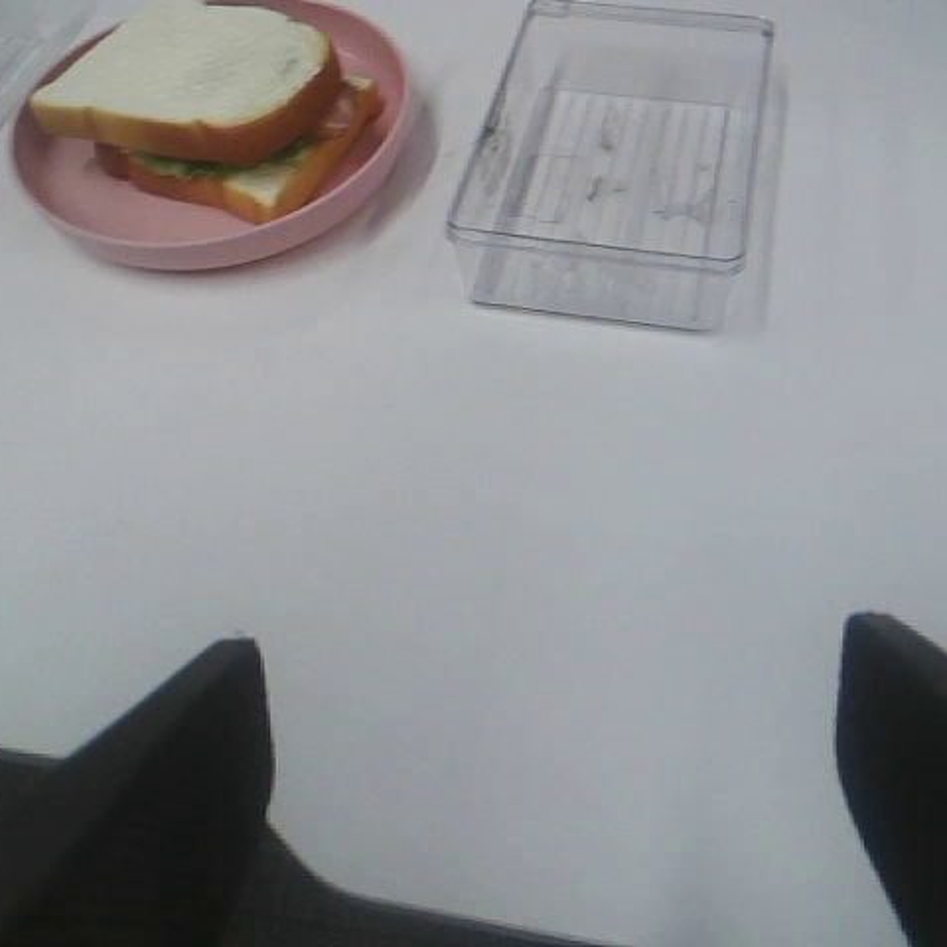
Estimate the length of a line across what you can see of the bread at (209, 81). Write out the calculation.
Actual size ≈ 13.3 cm
Opposite edges: (67, 67), (334, 94)
Apparent size = √((334 − 67)² + (94 − 67)²) = 268 px
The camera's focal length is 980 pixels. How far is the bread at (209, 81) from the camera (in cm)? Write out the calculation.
Depth = focal length × actual size ÷ apparent size = 980 × 13.3 ÷ 268 = 48.6 cm
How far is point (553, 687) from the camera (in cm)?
35.5
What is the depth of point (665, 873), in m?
0.318
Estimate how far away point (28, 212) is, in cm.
50.7
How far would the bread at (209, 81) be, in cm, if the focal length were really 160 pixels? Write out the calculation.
Depth = focal length × actual size ÷ apparent size = 160 × 13.3 ÷ 268 = 7.9 cm
